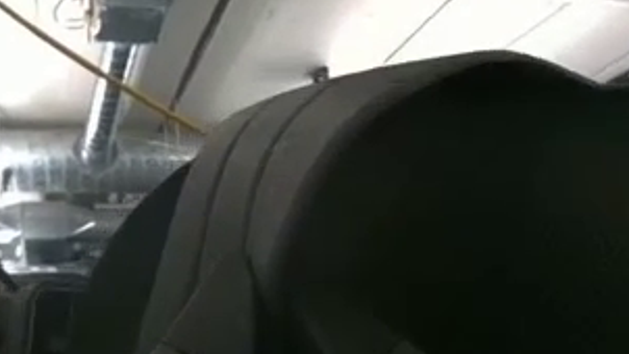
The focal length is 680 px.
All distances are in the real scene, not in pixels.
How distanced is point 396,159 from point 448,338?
36mm

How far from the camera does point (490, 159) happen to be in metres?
0.143

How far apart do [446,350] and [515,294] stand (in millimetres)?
18

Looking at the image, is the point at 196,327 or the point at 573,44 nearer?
the point at 196,327

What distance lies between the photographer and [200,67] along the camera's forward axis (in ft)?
12.632

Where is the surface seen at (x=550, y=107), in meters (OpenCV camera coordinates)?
(0.047, -0.014, 0.145)

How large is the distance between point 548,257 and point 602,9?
4.035 meters

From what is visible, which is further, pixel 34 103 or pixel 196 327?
pixel 34 103

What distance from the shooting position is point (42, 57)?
342.1 cm

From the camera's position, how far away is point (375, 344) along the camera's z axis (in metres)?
0.076

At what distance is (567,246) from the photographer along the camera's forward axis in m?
0.143

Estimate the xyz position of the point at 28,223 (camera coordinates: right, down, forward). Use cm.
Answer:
(-208.9, 34.6, 466.1)

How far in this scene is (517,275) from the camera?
14.2 centimetres

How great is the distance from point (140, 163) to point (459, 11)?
83.54 inches

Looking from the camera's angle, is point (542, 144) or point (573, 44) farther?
point (573, 44)

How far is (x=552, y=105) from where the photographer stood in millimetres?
145

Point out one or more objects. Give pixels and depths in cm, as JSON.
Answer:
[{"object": "black slide", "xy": [582, 219], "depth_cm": 14.3}]

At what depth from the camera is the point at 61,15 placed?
3.163 metres
